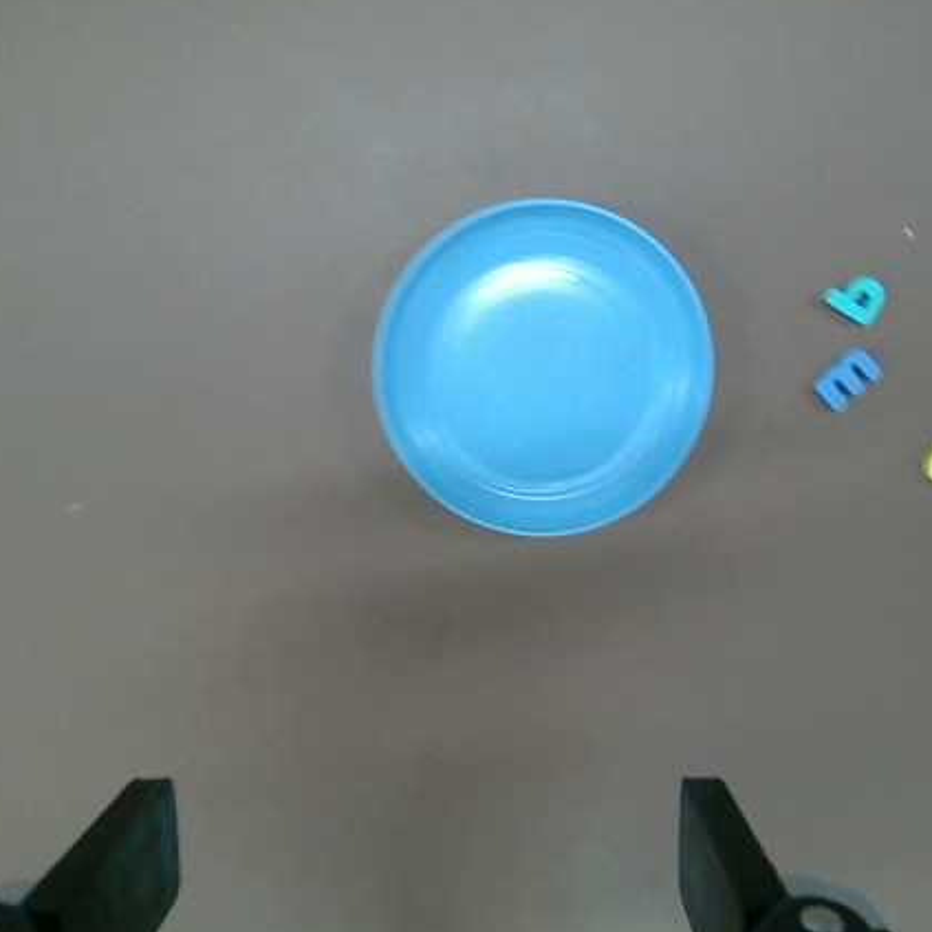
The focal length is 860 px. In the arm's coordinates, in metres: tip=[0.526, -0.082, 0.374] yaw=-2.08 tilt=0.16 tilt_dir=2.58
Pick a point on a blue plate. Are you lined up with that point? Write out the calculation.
Blue plate: at (545, 342)
Where the gripper would land: (472, 428)
Offset right in the picture ≈ 0.045 m
Offset up in the picture ≈ 0.050 m
Picture right, in the arm's axes = (cos(yaw), sin(yaw)) = (cos(-2.08), sin(-2.08)) = (-0.487, -0.873)
Picture up, in the arm's axes = (-sin(yaw), cos(yaw)) = (0.873, -0.487)
Move = offset right × picture right + offset up × picture up = 0.045 × (-0.487, -0.873) + 0.050 × (0.873, -0.487) = (0.022, -0.064) m
New position = tip + move = (0.526, -0.082) + (0.022, -0.064) = (0.548, -0.146) m
Length of the move = √(0.022² + (-0.064)²) = 0.068 m
Lined up (within 0.02 m)? 0.068 ≥ 0.02, so no
